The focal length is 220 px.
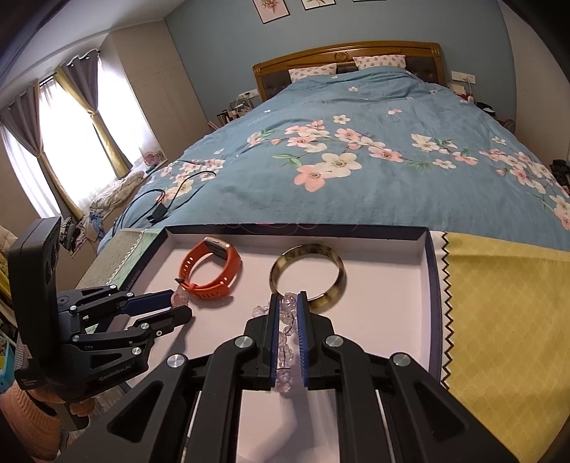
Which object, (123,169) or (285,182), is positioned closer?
(285,182)

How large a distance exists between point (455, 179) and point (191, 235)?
0.472 metres

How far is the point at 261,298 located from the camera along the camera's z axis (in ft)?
0.586

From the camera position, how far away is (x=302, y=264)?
19.0 cm

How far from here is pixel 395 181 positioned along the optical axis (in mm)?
349

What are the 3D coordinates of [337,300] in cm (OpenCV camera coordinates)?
(3.9, 4.0, 15.8)

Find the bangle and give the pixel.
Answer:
(308,277)

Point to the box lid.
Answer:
(433,285)

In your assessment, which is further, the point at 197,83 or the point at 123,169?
the point at 197,83

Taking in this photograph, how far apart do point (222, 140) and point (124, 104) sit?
1878mm

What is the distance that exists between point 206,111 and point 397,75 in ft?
7.525

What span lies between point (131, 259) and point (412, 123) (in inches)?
35.45

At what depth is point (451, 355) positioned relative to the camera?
0.326 feet

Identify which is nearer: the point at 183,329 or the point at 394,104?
the point at 183,329

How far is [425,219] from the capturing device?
0.930 ft

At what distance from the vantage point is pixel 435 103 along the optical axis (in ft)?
2.408

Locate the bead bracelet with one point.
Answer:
(285, 338)

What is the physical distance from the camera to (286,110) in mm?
875

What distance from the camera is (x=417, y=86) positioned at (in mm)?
987

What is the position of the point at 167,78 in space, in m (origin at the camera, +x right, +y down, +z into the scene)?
(-1.389, -1.967, 1.707)
